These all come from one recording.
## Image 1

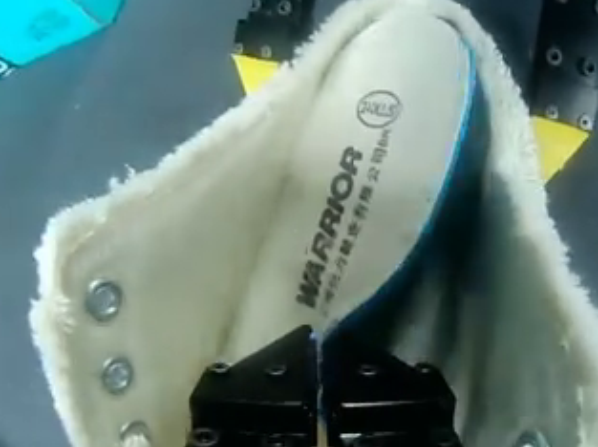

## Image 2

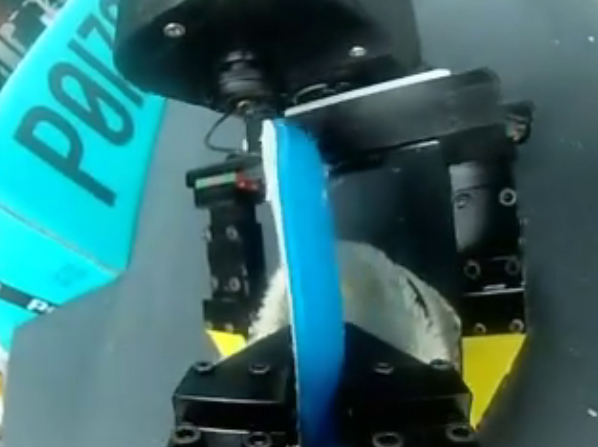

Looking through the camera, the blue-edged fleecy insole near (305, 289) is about ninety-two millimetres away.
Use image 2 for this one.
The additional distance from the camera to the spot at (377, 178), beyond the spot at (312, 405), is one hundred sixteen millimetres.
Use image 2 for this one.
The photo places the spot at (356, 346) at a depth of ninety-nine millimetres.
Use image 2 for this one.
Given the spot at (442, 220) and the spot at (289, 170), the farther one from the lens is the spot at (442, 220).
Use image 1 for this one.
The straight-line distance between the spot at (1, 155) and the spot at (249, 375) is three hundred seven millimetres.
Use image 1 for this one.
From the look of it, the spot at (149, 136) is one hundred ninety-nine millimetres from the camera.
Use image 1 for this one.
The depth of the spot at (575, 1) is ninety millimetres.
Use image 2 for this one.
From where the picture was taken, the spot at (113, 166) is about three hundred twenty-six millimetres away.
